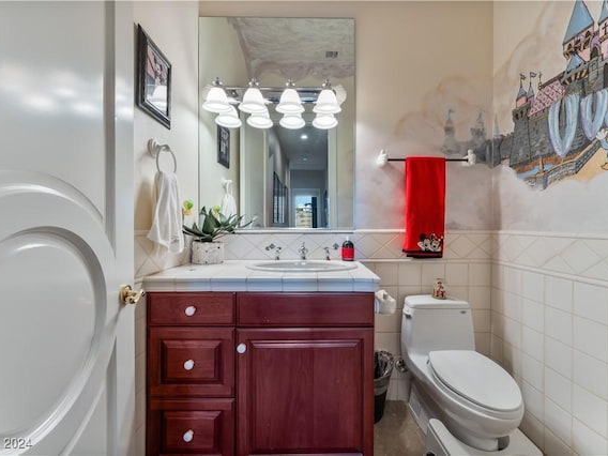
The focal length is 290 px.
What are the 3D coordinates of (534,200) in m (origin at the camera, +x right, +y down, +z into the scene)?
(1.23, -0.15, 1.50)

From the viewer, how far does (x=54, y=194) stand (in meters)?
0.55

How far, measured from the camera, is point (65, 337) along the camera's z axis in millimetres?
584

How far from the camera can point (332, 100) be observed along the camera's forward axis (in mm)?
1771

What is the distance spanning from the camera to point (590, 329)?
1183 millimetres

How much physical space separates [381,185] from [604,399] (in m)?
1.39

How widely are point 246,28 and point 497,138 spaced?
1738 mm

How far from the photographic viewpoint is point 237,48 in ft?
6.17

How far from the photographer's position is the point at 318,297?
1.22 m

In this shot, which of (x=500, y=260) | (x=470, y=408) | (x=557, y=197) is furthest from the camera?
(x=500, y=260)

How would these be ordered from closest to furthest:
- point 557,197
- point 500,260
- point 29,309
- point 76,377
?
1. point 29,309
2. point 76,377
3. point 557,197
4. point 500,260

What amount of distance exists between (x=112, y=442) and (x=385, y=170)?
1.75m

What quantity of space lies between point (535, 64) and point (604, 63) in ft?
1.34

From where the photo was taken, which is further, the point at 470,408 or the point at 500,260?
the point at 500,260

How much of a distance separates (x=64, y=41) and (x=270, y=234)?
1.37 meters

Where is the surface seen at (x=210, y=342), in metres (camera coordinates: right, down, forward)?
(-0.38, 0.47, 1.21)

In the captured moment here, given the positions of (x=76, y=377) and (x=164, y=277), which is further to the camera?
(x=164, y=277)

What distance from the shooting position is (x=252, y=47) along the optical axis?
187 cm

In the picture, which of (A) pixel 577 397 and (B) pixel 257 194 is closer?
(A) pixel 577 397

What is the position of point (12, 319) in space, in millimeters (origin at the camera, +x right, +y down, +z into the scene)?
(-465, 146, 480)

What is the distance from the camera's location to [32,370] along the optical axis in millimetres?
520

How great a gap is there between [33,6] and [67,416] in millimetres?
759

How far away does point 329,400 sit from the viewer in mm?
1195
